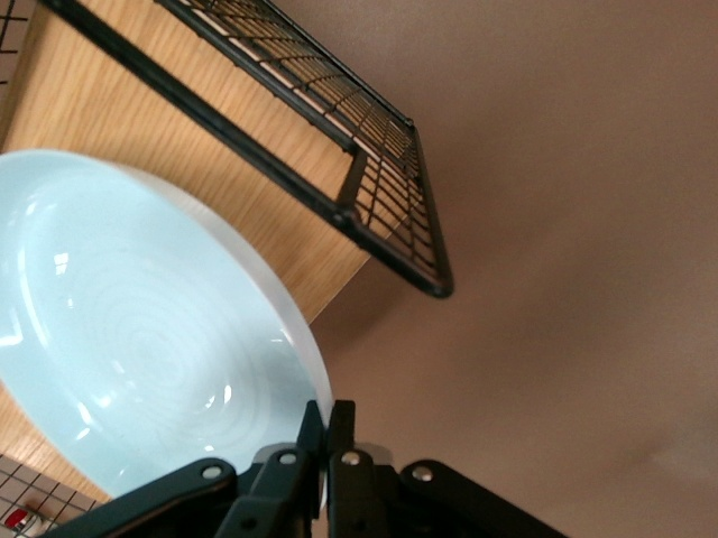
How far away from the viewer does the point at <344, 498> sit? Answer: 9.7cm
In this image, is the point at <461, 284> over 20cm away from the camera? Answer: Yes
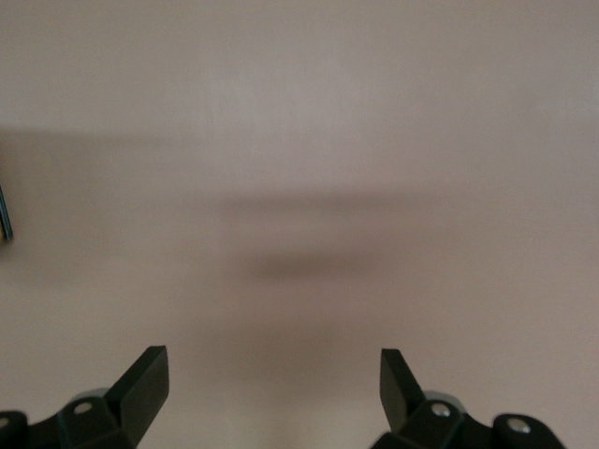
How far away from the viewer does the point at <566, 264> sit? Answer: 54.9cm
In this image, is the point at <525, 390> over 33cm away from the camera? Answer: Yes
